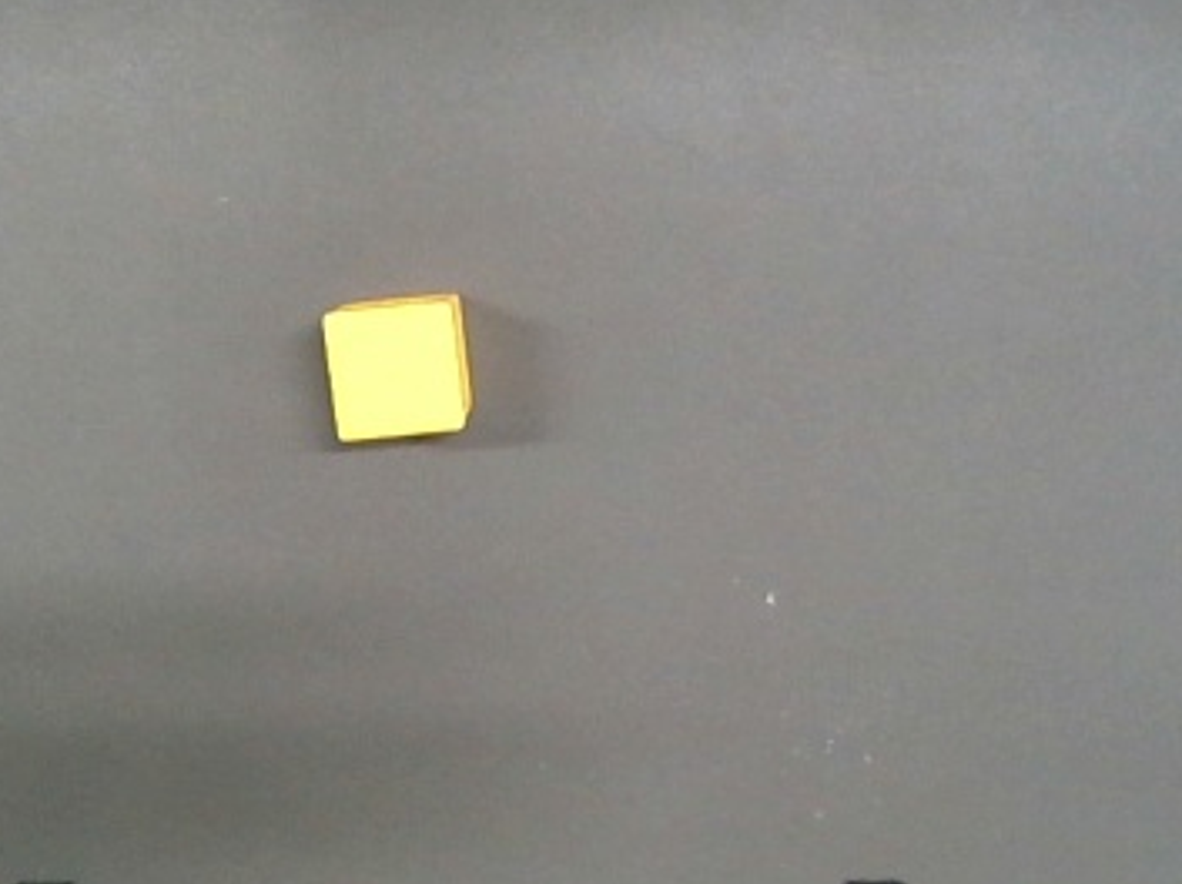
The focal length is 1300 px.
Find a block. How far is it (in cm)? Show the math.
Location: (396, 349)
Opposite edges: (328, 376), (468, 360)
Span in the image = √((468 - 328)² + (376 - 360)²) = 141 px
True span ≈ 5.4 cm
Distance from the camera = focal length · true span / span in the image = 1300 · 5.4 / 141 = 49.8 cm
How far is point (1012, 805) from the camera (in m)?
0.58
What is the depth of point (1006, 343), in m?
0.54
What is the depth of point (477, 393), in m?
0.55
